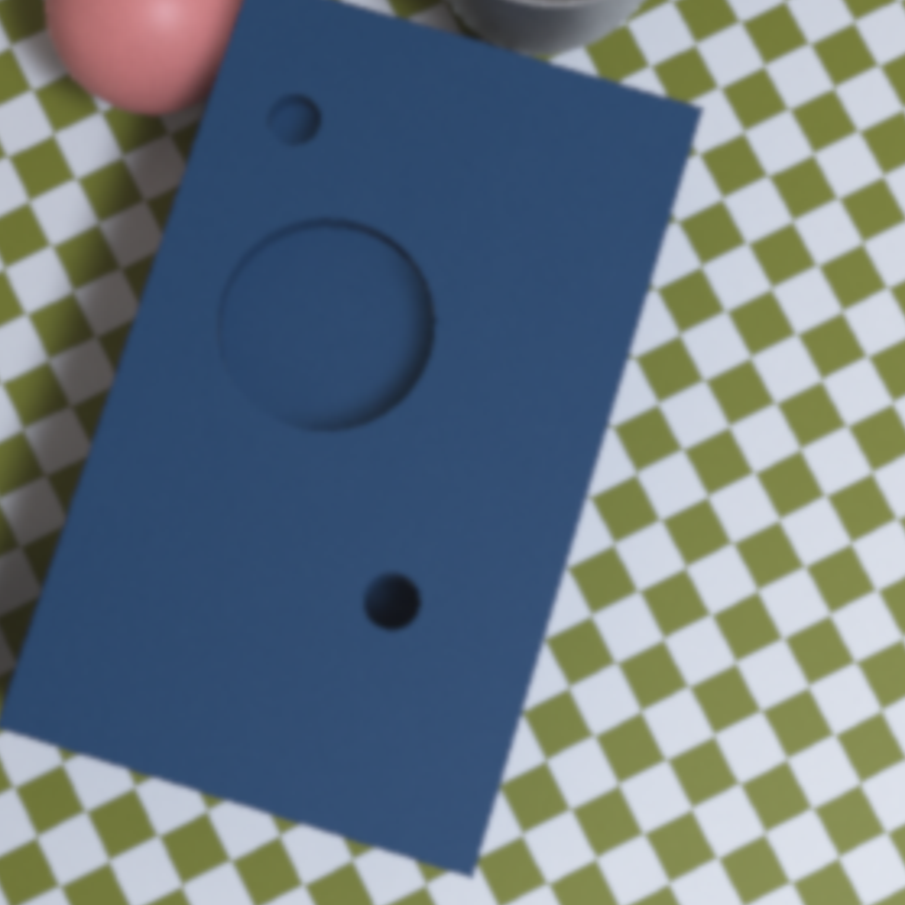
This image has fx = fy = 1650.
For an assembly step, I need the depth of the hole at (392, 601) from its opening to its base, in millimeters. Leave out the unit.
16
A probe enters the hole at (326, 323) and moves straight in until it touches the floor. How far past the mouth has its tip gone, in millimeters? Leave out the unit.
7
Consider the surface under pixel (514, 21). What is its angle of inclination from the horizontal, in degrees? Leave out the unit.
86
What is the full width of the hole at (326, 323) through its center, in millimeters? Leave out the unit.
44
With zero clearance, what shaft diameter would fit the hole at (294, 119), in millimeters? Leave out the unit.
11
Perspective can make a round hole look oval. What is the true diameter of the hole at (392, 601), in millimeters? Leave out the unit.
11
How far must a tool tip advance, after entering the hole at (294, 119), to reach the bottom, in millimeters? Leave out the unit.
6
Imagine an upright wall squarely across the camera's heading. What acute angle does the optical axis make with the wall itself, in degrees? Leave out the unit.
9
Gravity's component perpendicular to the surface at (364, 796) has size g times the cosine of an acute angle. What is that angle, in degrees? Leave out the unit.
0
